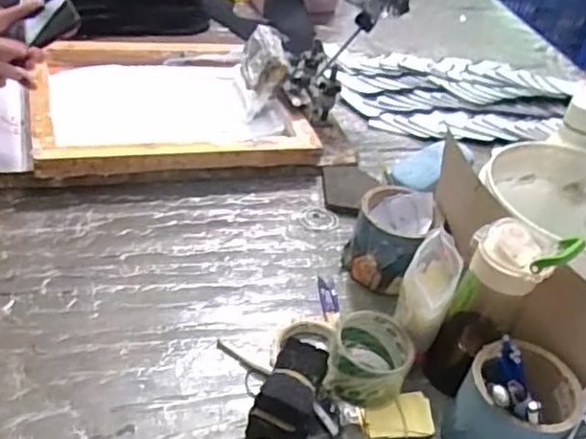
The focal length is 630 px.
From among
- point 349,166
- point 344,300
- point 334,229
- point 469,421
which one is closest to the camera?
point 469,421

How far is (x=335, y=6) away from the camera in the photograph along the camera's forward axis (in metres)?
1.454

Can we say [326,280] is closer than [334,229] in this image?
Yes

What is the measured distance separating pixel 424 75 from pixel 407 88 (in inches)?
2.69

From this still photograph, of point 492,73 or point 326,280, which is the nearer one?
point 326,280

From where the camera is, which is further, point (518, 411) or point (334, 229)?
point (334, 229)

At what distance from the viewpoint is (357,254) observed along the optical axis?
81.6 cm

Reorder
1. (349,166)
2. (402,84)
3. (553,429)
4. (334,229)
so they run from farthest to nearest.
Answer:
(402,84) > (349,166) > (334,229) > (553,429)

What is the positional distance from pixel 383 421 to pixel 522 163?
36.8cm

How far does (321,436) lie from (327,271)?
24.6cm

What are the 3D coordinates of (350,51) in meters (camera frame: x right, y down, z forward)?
(0.121, -0.354, 1.317)

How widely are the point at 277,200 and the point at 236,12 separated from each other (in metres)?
0.673

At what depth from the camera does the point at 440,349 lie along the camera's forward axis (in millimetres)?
708

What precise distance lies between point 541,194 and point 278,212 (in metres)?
0.359

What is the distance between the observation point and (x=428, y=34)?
4.919ft

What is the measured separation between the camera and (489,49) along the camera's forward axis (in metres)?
1.431

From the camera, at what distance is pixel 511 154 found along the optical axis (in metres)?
0.778

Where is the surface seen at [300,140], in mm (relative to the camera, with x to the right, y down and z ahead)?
(12, -121, 960)

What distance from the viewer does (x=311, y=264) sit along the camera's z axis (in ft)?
2.788

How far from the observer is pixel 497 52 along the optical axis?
4.684ft

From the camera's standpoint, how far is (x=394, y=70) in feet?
4.272

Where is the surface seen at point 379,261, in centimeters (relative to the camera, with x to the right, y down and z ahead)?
(10.8, 5.2, 78.6)

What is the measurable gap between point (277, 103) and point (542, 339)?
55.7 centimetres
